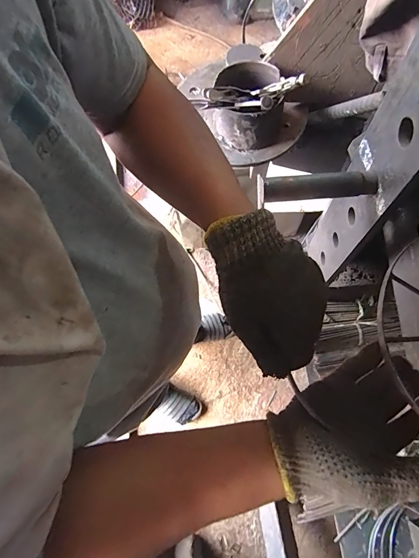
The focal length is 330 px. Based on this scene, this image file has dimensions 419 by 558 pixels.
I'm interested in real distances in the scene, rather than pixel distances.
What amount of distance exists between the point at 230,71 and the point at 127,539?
59.9 centimetres

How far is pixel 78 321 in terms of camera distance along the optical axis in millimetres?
210

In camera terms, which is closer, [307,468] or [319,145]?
[307,468]

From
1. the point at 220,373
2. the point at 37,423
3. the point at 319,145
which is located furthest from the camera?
the point at 220,373

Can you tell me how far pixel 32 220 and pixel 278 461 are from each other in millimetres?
255

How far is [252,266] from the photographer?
26.4 centimetres

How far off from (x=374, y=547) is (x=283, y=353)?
2.509ft

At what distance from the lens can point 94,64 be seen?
25.8 cm

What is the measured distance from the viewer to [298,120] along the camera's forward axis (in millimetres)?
560

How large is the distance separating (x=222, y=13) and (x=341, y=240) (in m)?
1.915

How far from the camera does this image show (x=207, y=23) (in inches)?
72.40

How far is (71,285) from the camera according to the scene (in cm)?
20.2

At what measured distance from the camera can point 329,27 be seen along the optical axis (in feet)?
1.618

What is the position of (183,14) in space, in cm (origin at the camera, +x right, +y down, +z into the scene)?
(-13.3, -150.6, 188.2)

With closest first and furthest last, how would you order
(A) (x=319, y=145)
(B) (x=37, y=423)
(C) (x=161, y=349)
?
(B) (x=37, y=423) → (C) (x=161, y=349) → (A) (x=319, y=145)

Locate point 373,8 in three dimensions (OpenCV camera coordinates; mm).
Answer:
(196, -319, 367)

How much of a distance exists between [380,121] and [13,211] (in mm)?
425

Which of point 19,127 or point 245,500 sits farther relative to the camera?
point 245,500

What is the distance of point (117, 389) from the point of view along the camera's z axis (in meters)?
0.319

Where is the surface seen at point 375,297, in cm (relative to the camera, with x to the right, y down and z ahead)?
(45.7, 5.0, 85.5)

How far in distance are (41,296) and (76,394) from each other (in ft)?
0.239

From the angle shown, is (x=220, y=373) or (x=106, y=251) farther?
(x=220, y=373)

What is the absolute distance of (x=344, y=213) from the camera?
0.550 metres
